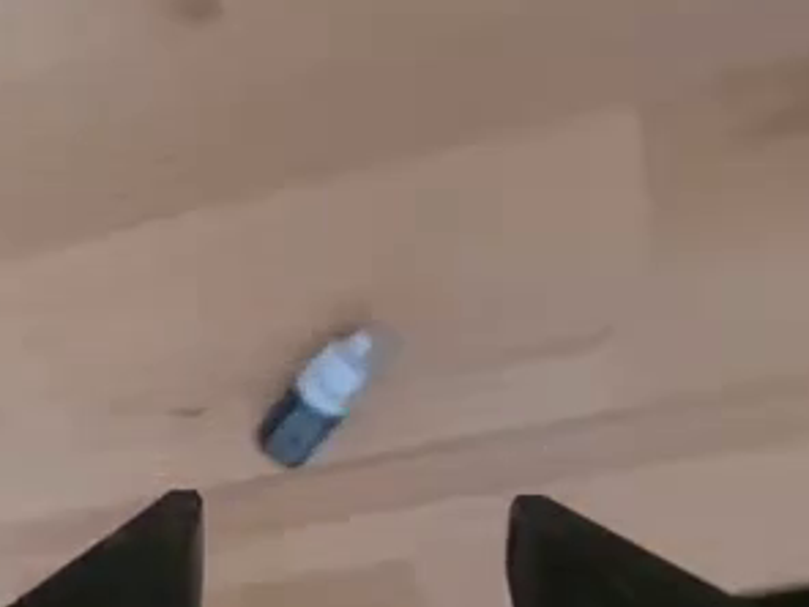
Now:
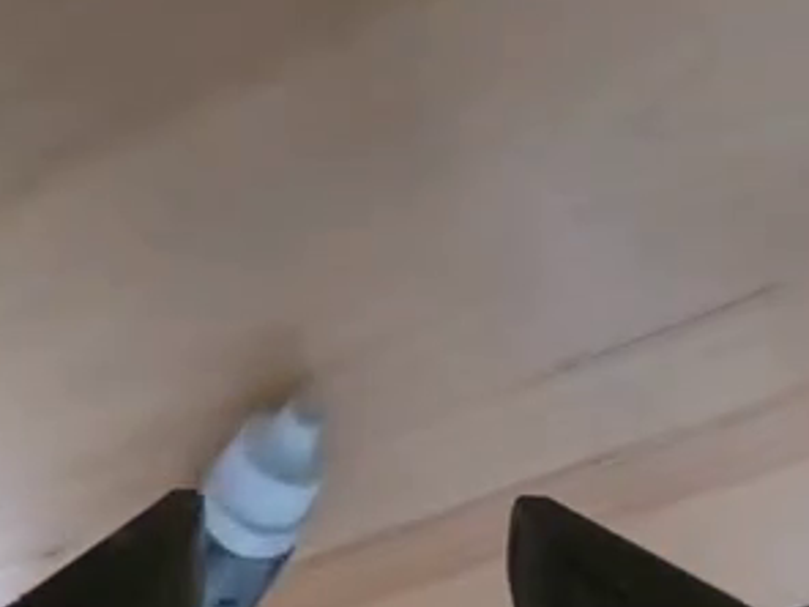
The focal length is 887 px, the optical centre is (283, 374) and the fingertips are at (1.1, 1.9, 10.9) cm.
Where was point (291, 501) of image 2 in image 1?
[353, 379]
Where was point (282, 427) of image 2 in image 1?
[356, 342]
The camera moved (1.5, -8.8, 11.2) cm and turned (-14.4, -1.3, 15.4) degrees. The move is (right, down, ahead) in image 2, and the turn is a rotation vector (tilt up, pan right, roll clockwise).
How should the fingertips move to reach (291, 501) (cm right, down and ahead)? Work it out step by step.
Match in image 1: (353, 379)
Lens distortion: small
Corrected for the turn = (353, 379) rotated by (14.4, 1.3, -15.4) degrees = (344, 132)
Parallax in y = 132 - 501 = -369 px
Pixels from centre = 132 - 374 = -242 px
Depth = (focal length * move down - pixels from centre * move ahead) / parallax = (887 * (-8.8) - (-242) * 11.2) / (-369) = (-7805.6 - (-2710.4)) / (-369) = -5095.2 / (-369) = 13.8 cm
Right of the camera = (x - centre x) * depth / focal length = (291 - 283) * 13.8 / 887 = 0.1 cm
Down from the camera = (y - centre y) * depth / focal length = (501 - 374) * 13.8 / 887 = 2.0 cm
From the fingertips = (right, down, depth) - fingertips = (0.1, 2.0, 13.8) - (1.1, 1.9, 10.9) = (-1.0, 0.1, 2.9) cm
Between the fingers? no
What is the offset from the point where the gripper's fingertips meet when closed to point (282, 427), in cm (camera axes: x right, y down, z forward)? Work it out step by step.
Match in image 1: (356, 342)
Lens distortion: small
Corrected for the turn = (356, 342) rotated by (14.4, 1.3, -15.4) degrees = (337, 92)
Parallax in y = 92 - 427 = -335 px
Pixels from centre = 92 - 374 = -282 px
Depth = (focal length * move down - pixels from centre * move ahead) / parallax = (887 * (-8.8) - (-282) * 11.2) / (-335) = (-7805.6 - (-3158.4)) / (-335) = -4647.2 / (-335) = 13.9 cm
Right of the camera = (x - centre x) * depth / focal length = (282 - 283) * 13.9 / 887 = 0.0 cm
Down from the camera = (y - centre y) * depth / focal length = (427 - 374) * 13.9 / 887 = 0.8 cm
From the fingertips = (right, down, depth) - fingertips = (0.0, 0.8, 13.9) - (1.1, 1.9, 10.9) = (-1.1, -1.1, 3.0) cm
Between the fingers? no
